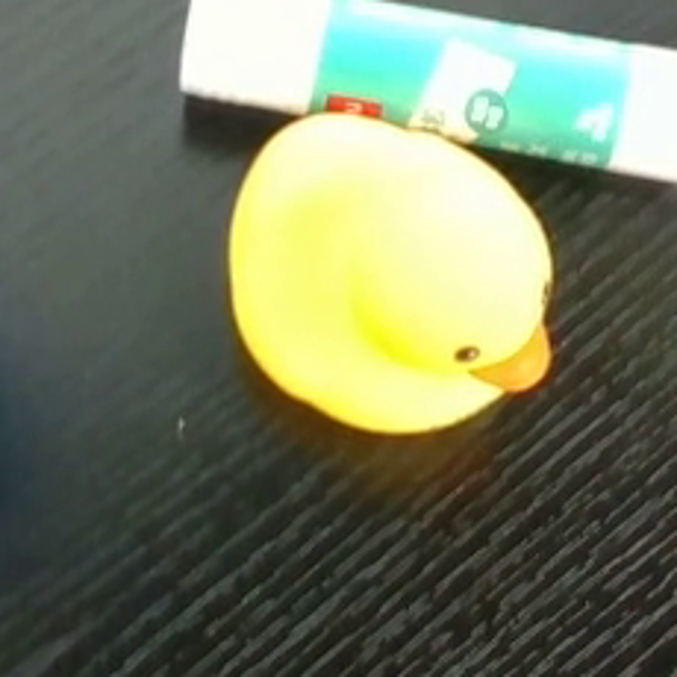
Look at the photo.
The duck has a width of 5.0 centimetres.
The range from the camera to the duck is 25.1 centimetres.
